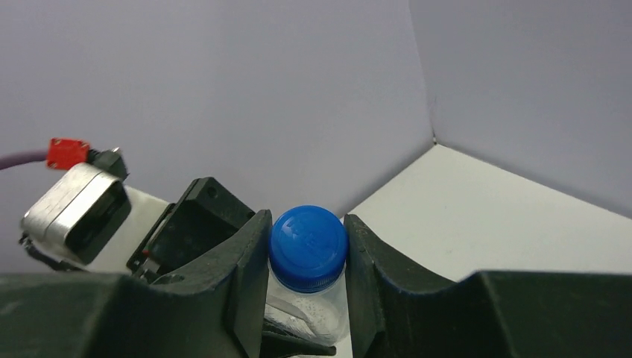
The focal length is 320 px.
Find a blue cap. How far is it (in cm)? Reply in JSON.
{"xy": [308, 238], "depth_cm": 11.8}
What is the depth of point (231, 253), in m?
0.095
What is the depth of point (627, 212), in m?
0.638
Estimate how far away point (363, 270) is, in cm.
8.9
